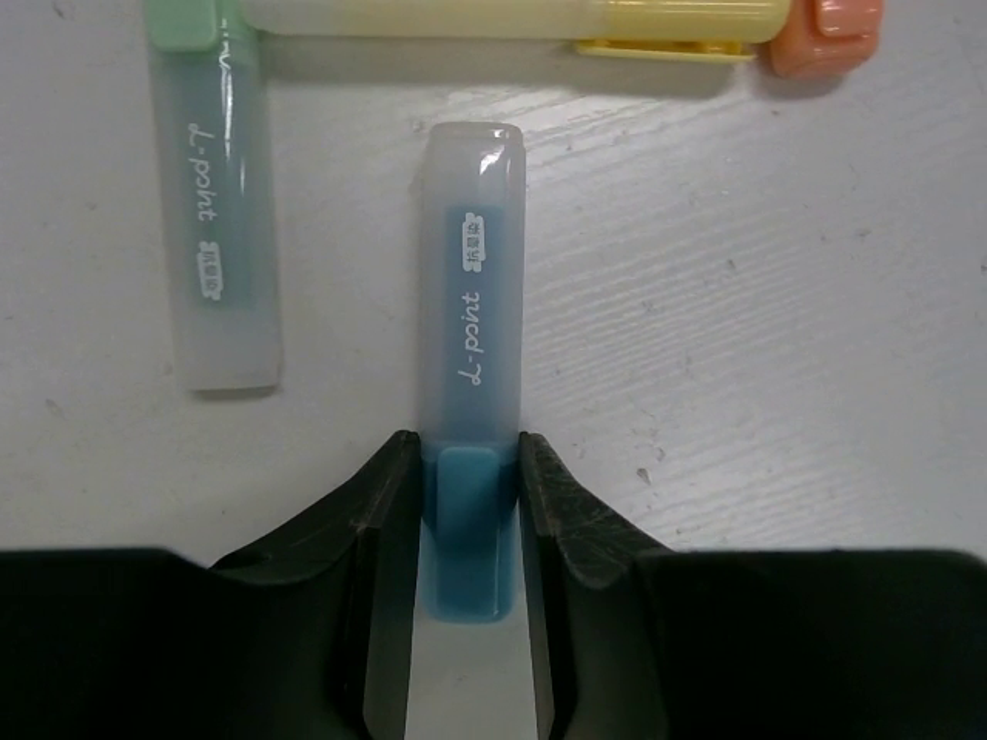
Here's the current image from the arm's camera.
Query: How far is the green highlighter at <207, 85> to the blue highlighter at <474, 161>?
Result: Just about 6 cm.
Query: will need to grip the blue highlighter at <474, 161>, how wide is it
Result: The blue highlighter at <474, 161>: about 2 cm.
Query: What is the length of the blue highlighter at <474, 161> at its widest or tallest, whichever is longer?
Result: It measures roughly 12 cm.
